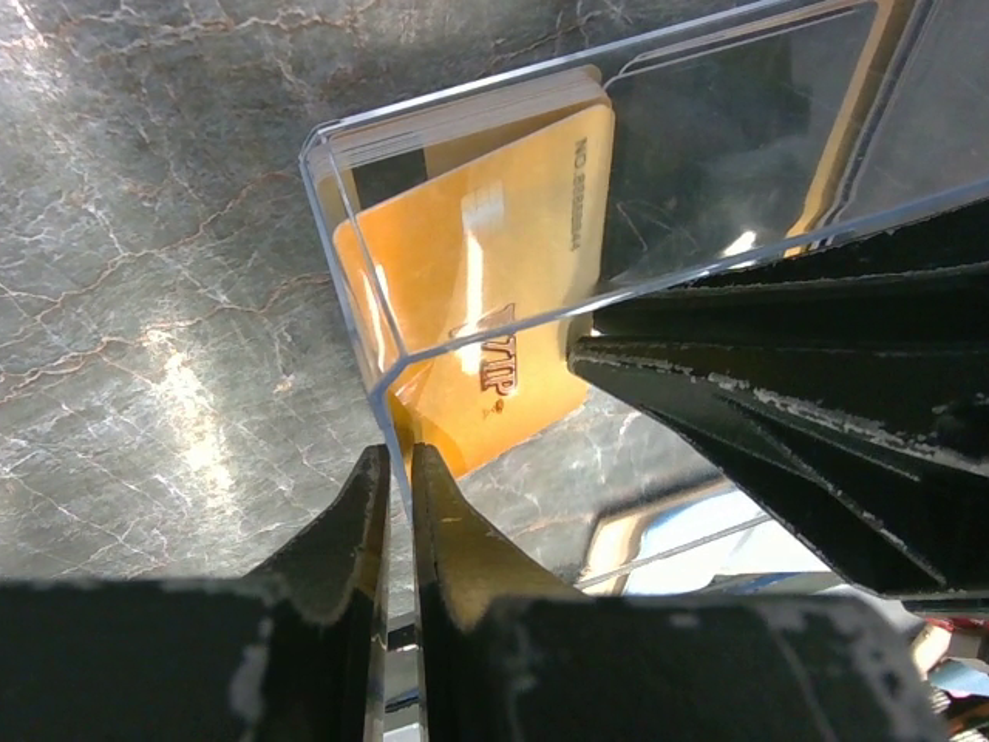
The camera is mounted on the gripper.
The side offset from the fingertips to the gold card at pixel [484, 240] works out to 0.6 in right.
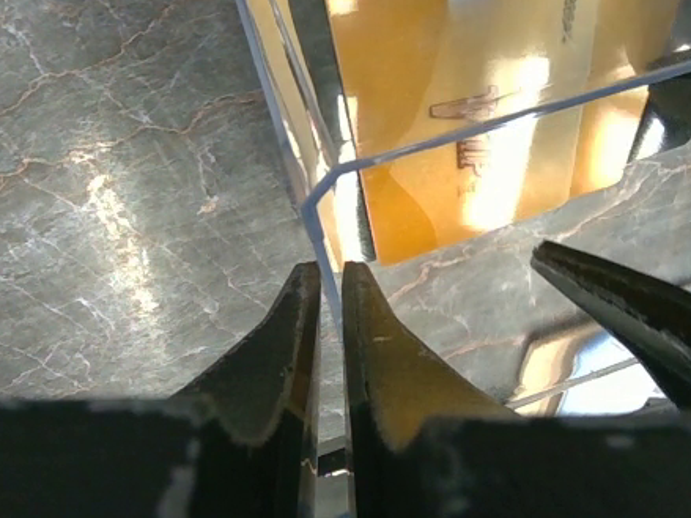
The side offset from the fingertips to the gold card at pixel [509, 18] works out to 1.4 in right.
